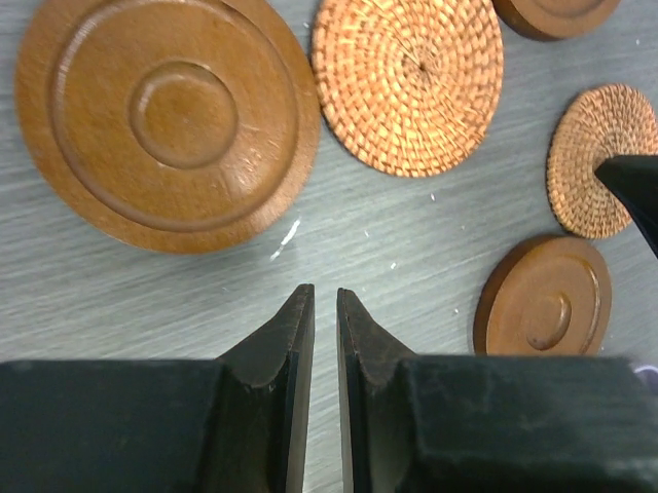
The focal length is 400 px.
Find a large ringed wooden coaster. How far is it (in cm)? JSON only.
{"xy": [165, 118], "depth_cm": 15.6}
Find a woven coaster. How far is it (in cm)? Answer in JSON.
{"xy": [408, 82], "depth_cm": 19.1}
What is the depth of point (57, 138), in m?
0.141
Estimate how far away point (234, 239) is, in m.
0.170
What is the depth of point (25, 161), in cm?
14.6
